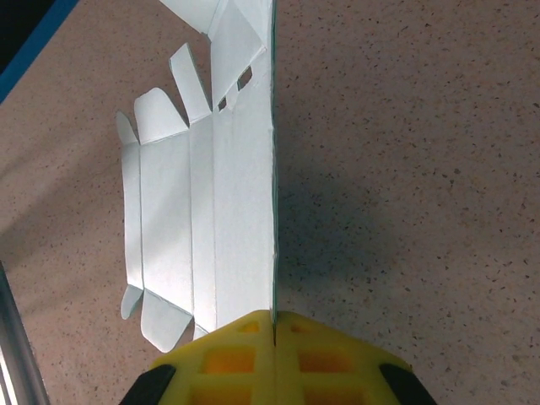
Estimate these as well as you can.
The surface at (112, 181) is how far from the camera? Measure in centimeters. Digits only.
39.8
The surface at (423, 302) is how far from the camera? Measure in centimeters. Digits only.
23.6
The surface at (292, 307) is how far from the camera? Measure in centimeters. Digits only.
27.5
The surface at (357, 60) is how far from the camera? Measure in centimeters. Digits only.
30.1
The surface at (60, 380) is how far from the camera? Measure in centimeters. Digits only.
35.9
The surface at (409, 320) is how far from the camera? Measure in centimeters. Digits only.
23.7
